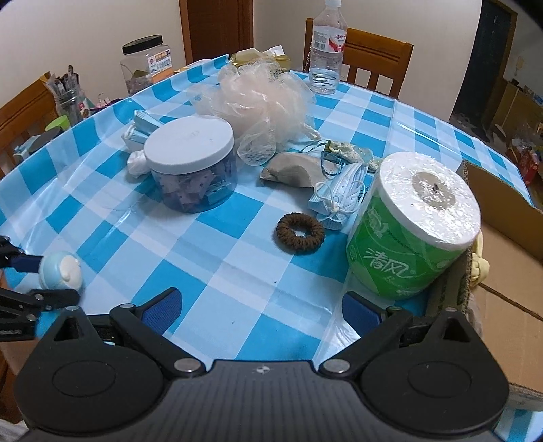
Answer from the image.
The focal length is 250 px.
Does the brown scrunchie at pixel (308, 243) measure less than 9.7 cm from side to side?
Yes
